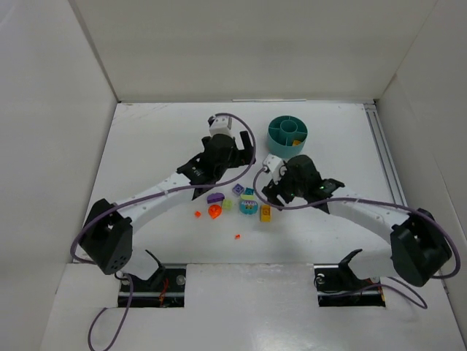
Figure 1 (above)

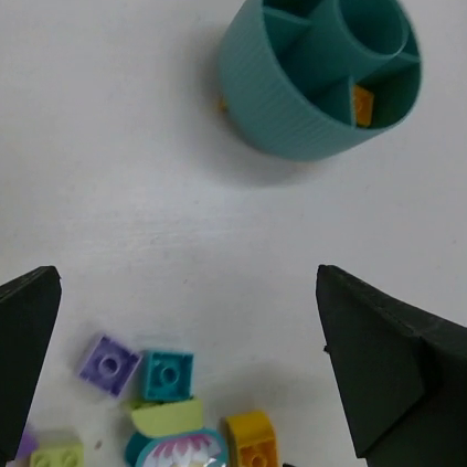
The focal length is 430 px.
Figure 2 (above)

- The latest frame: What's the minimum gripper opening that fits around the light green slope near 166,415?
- roughly 19 millimetres
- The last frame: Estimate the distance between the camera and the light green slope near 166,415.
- roughly 280 millimetres
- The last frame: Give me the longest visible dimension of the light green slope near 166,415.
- roughly 47 millimetres
